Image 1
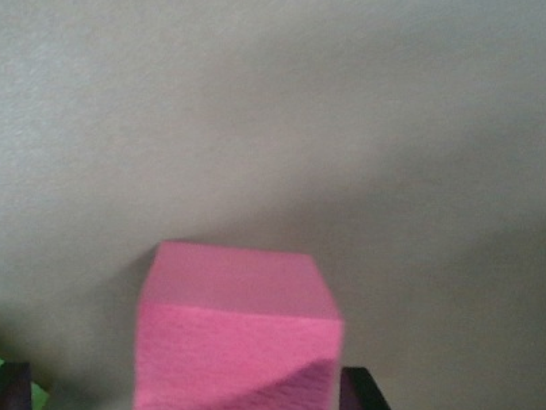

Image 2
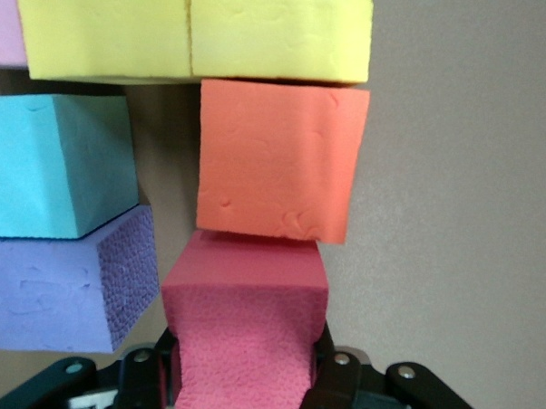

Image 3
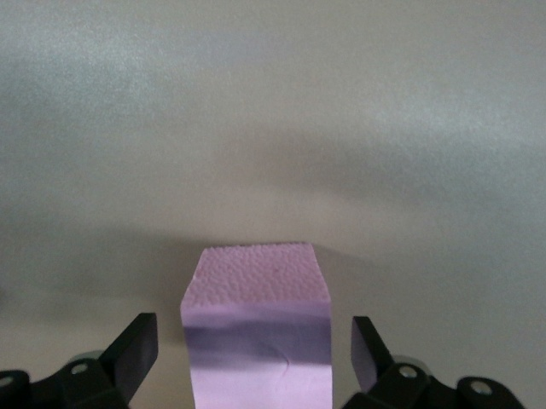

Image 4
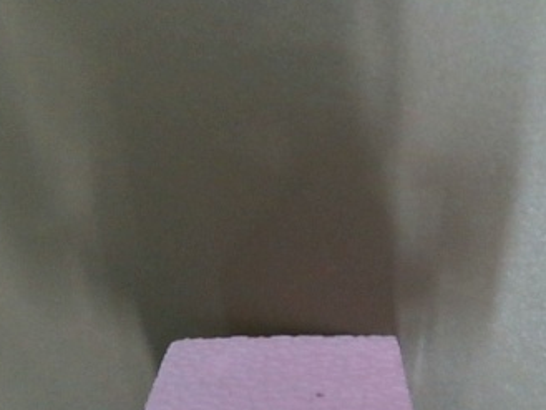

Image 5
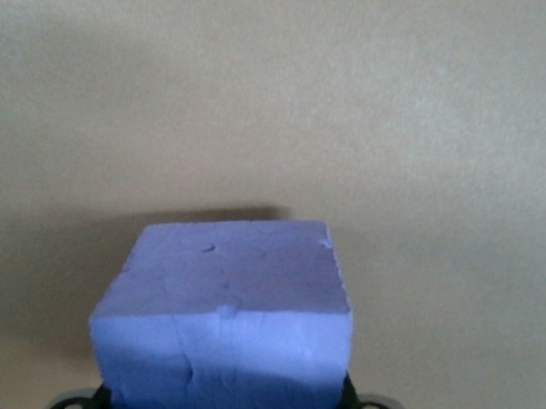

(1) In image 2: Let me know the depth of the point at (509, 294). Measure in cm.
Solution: 19.9
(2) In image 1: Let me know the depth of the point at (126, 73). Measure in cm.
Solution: 18.8
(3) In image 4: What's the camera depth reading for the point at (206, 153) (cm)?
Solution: 16.1
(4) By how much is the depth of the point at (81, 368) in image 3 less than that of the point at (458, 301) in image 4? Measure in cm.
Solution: 5.3
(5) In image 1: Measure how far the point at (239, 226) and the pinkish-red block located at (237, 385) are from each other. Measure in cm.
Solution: 6.8
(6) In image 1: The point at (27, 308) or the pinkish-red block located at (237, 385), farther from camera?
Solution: point at (27, 308)
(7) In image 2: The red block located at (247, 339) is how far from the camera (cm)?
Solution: 12.6
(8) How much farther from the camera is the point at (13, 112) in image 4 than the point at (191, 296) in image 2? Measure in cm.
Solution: 4.9
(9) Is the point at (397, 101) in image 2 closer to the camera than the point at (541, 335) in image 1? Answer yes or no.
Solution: yes
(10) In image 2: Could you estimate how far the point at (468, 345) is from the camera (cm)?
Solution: 21.0
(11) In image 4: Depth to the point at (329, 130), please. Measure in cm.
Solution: 15.3
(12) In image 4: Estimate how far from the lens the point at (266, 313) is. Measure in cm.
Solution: 17.0
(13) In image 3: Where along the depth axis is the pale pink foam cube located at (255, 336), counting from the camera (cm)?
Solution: 13.2
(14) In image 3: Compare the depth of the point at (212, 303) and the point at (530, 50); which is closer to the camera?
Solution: point at (212, 303)
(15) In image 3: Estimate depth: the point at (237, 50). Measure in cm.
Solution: 15.8
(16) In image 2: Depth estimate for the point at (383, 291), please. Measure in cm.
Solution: 20.6
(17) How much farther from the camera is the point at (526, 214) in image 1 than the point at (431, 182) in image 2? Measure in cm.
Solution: 2.8
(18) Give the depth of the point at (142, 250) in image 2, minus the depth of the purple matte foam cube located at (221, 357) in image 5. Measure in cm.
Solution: 7.9
